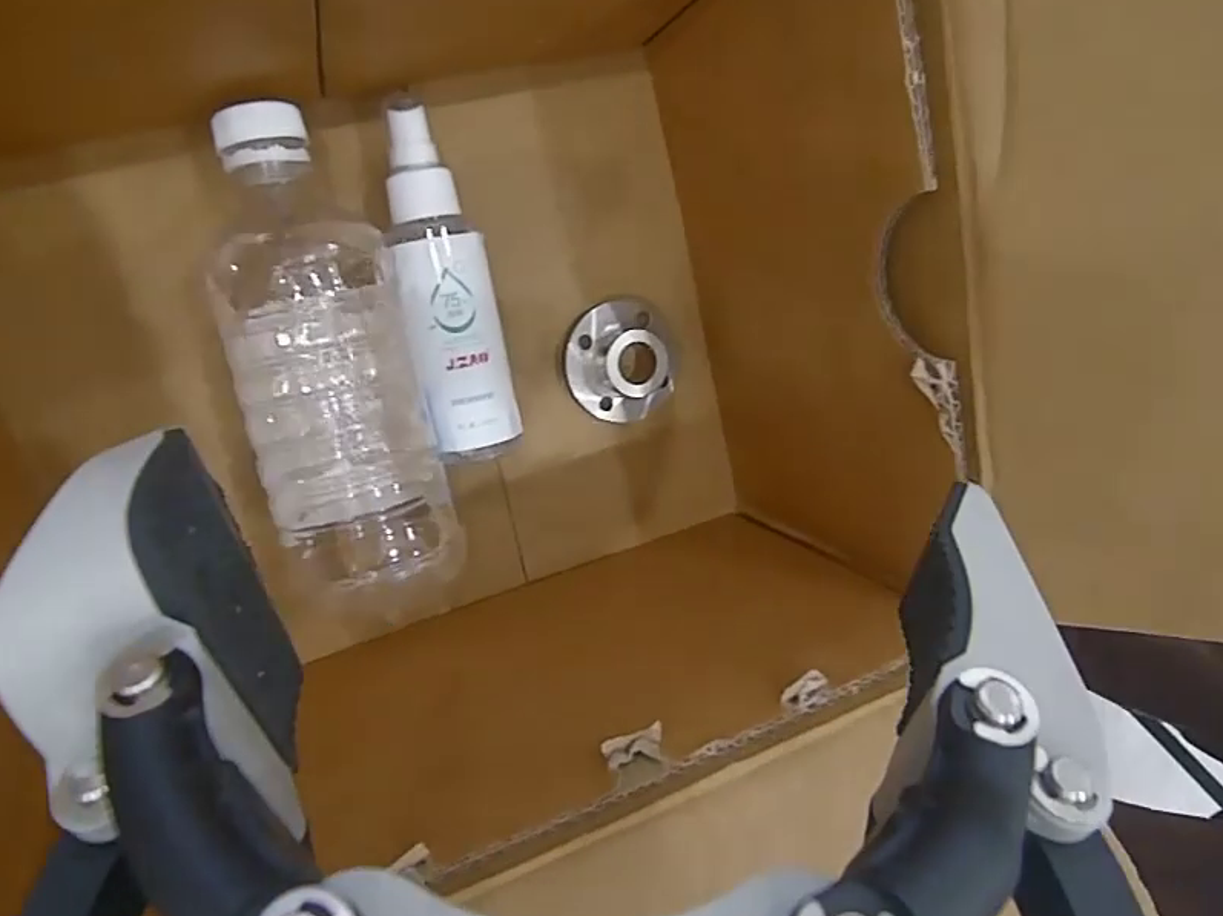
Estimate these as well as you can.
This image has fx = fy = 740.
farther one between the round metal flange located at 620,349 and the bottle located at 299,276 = the round metal flange
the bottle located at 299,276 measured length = 183 millimetres
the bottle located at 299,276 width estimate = 63 millimetres
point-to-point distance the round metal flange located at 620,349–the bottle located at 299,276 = 128 millimetres
